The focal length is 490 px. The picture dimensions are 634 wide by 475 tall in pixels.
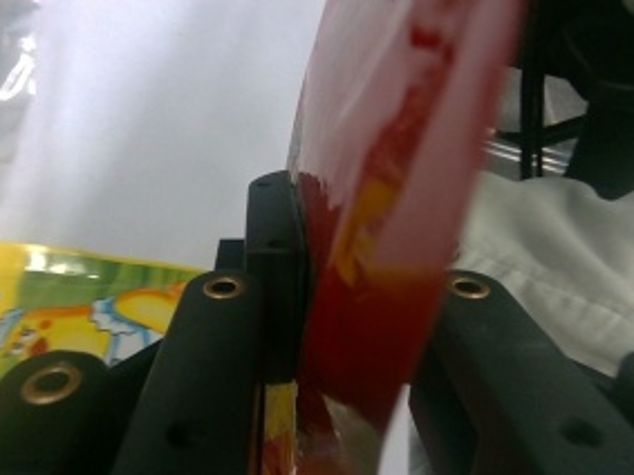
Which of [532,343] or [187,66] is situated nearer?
[532,343]

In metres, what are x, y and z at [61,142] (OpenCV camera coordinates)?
(-0.124, -0.046, 0.227)

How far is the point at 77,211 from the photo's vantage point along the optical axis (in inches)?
8.16

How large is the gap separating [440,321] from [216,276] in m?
0.036

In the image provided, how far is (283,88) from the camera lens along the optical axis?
28.5 centimetres

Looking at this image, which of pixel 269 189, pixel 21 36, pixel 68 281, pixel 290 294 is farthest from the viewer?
pixel 21 36

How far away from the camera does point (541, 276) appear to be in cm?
25.6

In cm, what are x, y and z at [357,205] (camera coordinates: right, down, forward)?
(0.5, -0.4, 6.2)

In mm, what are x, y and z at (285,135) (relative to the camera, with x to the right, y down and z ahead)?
(-17, -55, 262)

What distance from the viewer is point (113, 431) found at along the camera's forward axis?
0.060 m

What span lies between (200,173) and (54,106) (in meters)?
0.085

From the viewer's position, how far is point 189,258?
0.676ft

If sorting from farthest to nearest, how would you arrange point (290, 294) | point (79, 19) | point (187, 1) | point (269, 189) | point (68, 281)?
point (187, 1)
point (79, 19)
point (68, 281)
point (269, 189)
point (290, 294)

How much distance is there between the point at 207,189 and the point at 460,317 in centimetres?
17.7

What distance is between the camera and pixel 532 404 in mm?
57

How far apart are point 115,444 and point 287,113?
0.234m

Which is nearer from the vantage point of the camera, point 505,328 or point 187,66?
point 505,328

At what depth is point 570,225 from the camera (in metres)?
0.276

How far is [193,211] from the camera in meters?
0.221

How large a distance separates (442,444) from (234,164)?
7.58 inches

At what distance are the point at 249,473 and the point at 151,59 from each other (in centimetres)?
27.4

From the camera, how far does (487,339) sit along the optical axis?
0.068 metres
